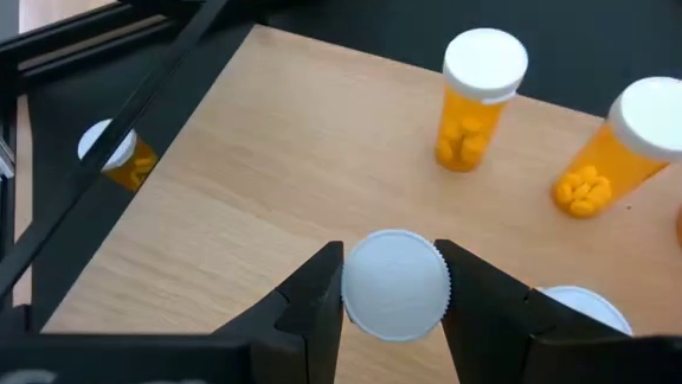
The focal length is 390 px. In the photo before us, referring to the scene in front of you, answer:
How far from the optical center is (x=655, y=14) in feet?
1.237

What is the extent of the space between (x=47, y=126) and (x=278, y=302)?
462 mm

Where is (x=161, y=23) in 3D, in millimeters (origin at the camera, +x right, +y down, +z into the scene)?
(-202, -190, 433)

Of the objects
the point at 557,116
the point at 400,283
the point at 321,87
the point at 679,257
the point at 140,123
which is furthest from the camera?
the point at 140,123

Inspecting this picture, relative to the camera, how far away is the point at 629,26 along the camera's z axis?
1.230ft

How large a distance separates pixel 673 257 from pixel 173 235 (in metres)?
0.211

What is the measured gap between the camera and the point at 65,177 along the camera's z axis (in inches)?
15.03

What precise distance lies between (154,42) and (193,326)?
387 millimetres

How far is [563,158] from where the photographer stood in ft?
0.559

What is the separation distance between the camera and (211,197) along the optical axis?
0.604ft

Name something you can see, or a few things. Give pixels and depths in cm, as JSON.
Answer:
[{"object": "orange bottle", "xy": [397, 283], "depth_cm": 8.9}, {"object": "shelf", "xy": [265, 187], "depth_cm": 18.3}]

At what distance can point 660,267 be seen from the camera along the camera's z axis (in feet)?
0.482

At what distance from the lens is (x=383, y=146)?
0.605 feet

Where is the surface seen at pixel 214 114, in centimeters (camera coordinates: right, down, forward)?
(-6.7, -4.1, 20.4)

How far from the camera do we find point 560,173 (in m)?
0.166

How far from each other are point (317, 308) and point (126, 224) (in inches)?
5.98

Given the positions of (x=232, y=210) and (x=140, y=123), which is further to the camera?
(x=140, y=123)

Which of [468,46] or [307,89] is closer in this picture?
[468,46]
